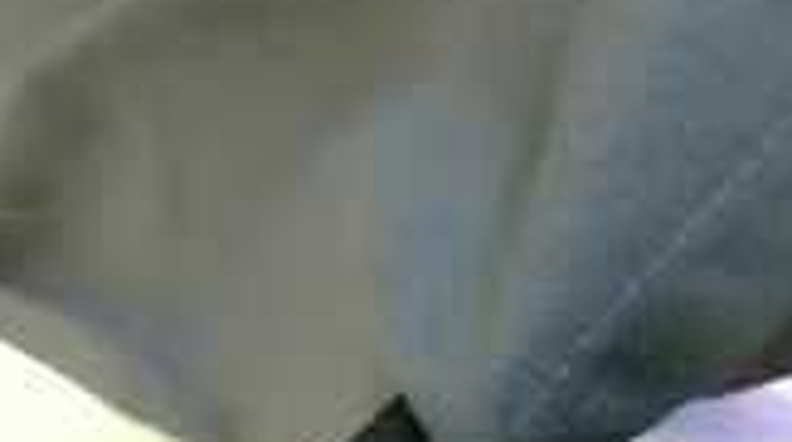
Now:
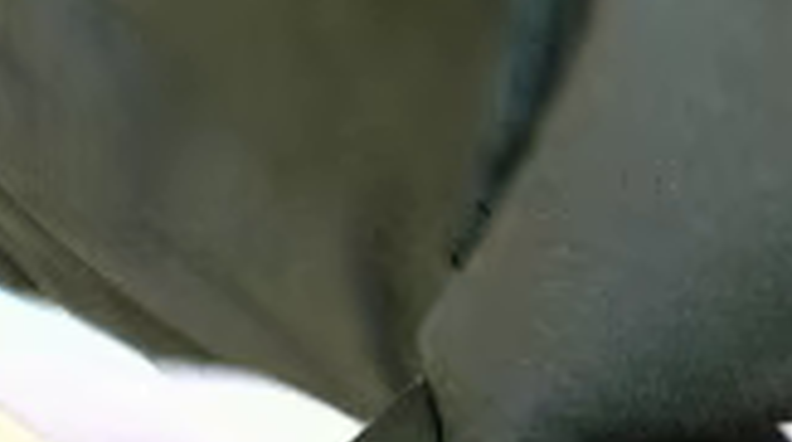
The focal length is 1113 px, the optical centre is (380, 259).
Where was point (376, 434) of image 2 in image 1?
on the gripper
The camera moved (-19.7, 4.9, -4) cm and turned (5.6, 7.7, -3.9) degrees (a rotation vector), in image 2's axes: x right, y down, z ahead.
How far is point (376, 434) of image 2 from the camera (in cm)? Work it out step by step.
Same point in image 1: it moves with the camera, so can't triangulate
Depth ≈ 14.8 cm
